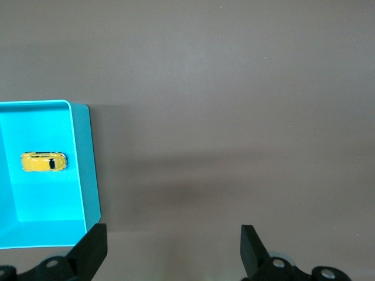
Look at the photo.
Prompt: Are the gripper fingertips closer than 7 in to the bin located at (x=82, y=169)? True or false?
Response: false

